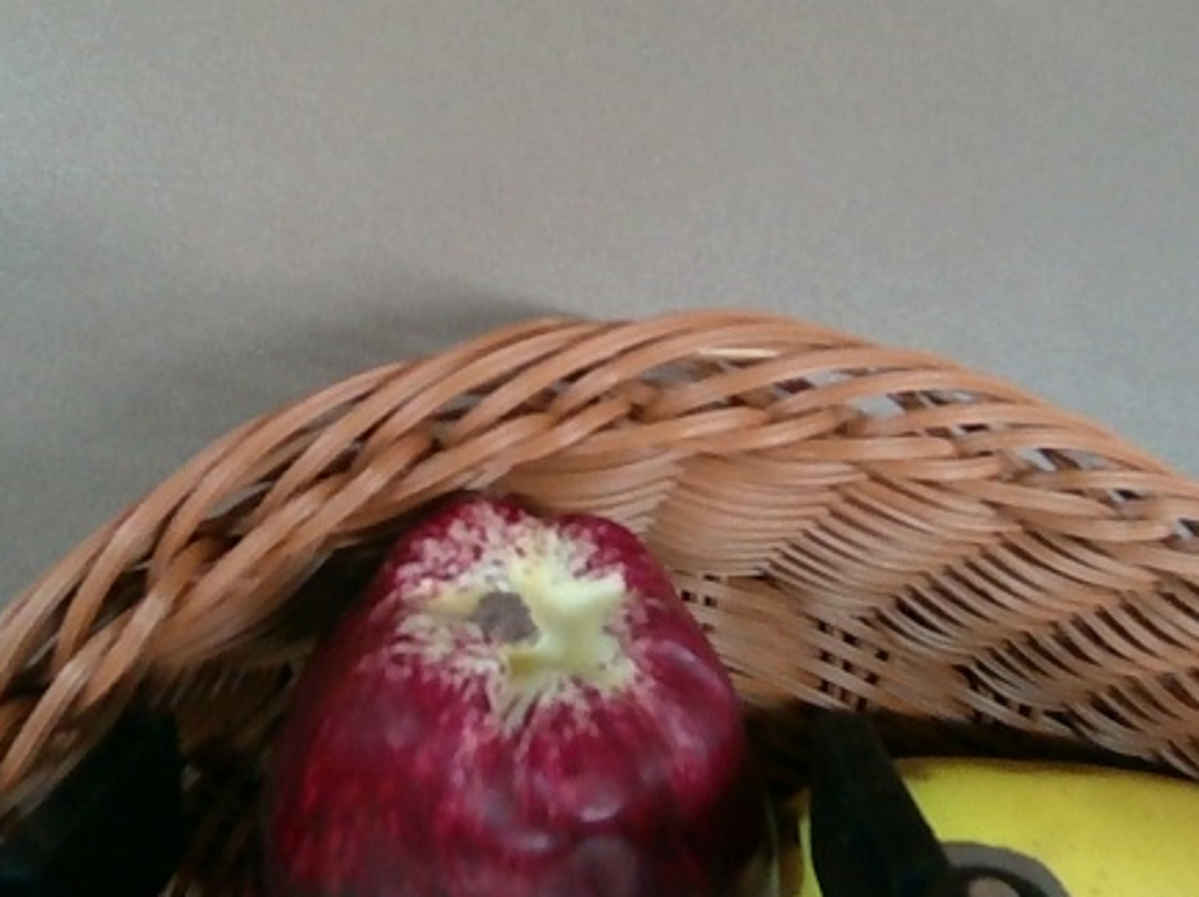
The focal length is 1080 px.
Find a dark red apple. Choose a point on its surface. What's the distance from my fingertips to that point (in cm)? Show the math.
Where the fingertips would meet: at (495, 777), depth ≈ 16.4 cm
Dark red apple: at (499, 765), depth ≈ 11.0 cm
Ahead = object depth − fingertip depth = 11.0 − 16.4 = -5.4 cm
Right of the fingertips ≈ 0.4 cm
Down from the fingertips ≈ -2.2 cm
Straight-line distance = √(ahead² + right² + down²) = √((-5.4)² + 0.4² + (-2.2)²) = 5.8 cm
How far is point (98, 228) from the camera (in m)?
0.184
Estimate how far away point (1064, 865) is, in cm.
16.0
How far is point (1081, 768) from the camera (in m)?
0.176
